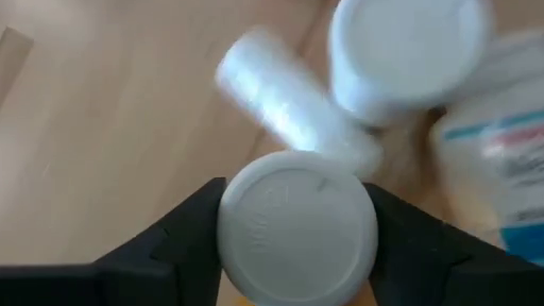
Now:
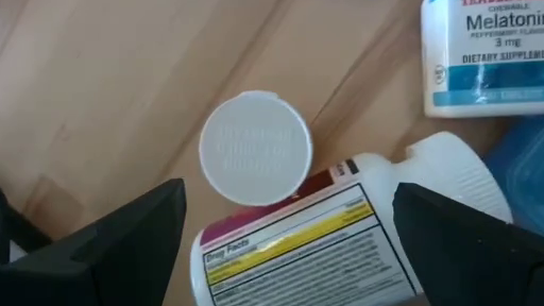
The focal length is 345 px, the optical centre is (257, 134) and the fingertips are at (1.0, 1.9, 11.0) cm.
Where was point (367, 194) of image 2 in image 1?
out of view
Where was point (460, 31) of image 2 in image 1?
[502, 179]
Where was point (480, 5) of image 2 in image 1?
[521, 144]
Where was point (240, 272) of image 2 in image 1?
out of view
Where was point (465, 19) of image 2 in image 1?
[505, 163]
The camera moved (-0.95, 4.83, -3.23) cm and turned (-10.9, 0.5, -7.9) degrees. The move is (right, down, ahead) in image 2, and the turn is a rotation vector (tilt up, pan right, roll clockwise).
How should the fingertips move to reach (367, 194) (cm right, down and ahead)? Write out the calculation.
Match in image 1: out of view, so can't triangulate
Depth by eye ≈ 14.1 cm
Right of the camera = (x − centre x) × depth / focal length = (367 − 257) × 14.1 / 345 = 4.5 cm
Down from the camera = (y − centre y) × depth / focal length = (194 − 134) × 14.1 / 345 = 2.5 cm
From the fingertips = (right, down, depth) − fingertips = (4.5, 2.5, 14.1) − (1.0, 1.9, 11.0) = (3.5, 0.6, 3.1) cm
Would the fingertips close on that exact spot? no
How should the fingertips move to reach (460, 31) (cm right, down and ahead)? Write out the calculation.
Match in image 1: (502, 179)
Lens distortion: small
Corrected for the turn = (502, 179) rotated by (10.9, -0.5, 7.9) degrees = (490, 146)
Shift in y = 146 − 31 = 115 px
Pixels from centre = 146 − 134 = 12 px
Depth = (focal length × move down − pixels from centre × move ahead) / shift = (345 × 4.83 − 12 × (-3.23)) / 115 = (1666.35 − (-38.76)) / 115 = 1705.11 / 115 = 14.8 cm
Right of the camera = (x − centre x) × depth / focal length = (460 − 257) × 14.8 / 345 = 8.7 cm
Down from the camera = (y − centre y) × depth / focal length = (31 − 134) × 14.8 / 345 = -4.4 cm
From the fingertips = (right, down, depth) − fingertips = (8.7, -4.4, 14.8) − (1.0, 1.9, 11.0) = (7.7, -6.3, 3.8) cm
Would the fingertips close on that exact spot? no
